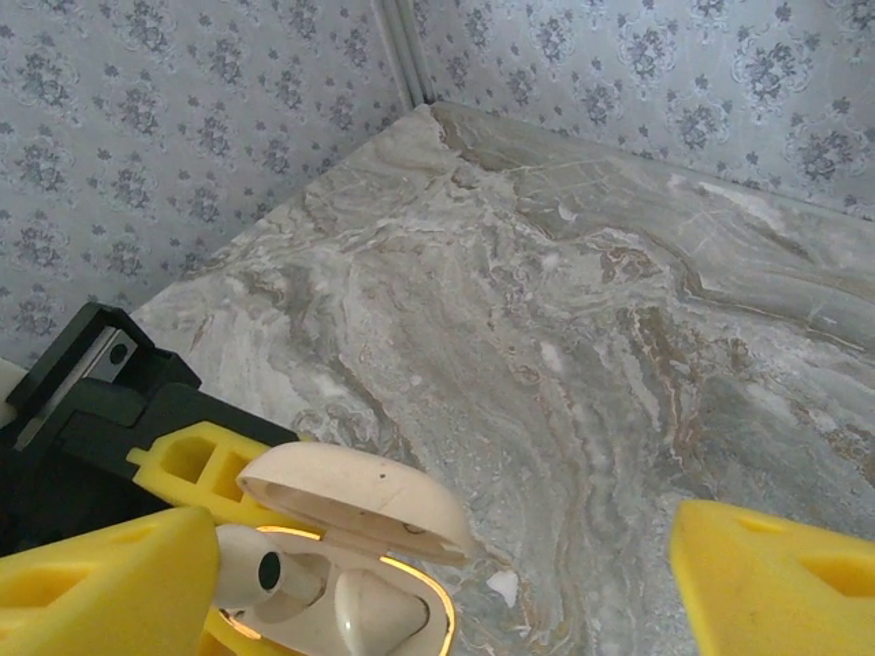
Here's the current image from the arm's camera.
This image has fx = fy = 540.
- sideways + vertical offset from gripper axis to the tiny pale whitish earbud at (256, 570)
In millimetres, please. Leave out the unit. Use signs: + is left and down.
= +35, +11
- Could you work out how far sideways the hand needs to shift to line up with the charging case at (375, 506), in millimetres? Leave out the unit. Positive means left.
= +13
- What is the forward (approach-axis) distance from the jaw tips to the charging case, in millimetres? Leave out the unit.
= 8
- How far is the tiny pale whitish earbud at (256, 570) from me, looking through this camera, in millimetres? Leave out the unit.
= 99
